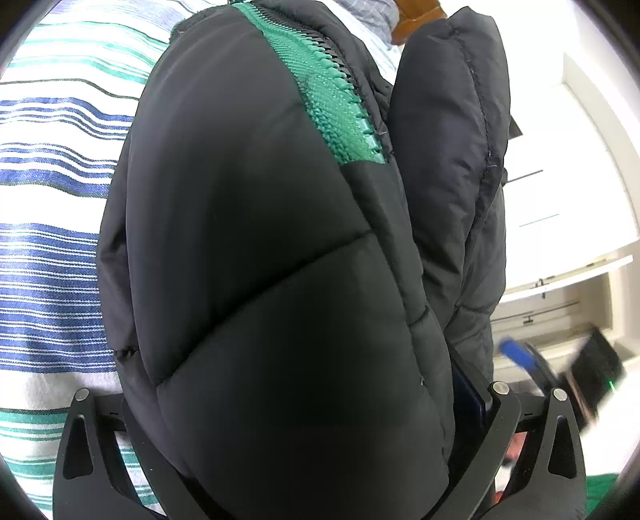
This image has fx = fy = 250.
Input: Give a pixel on a black puffer jacket, and its distance along the optical axis in meters.
Output: 260,280, 0.05 m
Input: How much distance separates the camera from the spot at pixel 301,395?
Output: The spot at pixel 301,395 sits about 0.05 m away.
Input: Judging from the image, how far is the spot at pixel 177,276 from the spot at pixel 310,213?
Output: About 0.04 m apart.
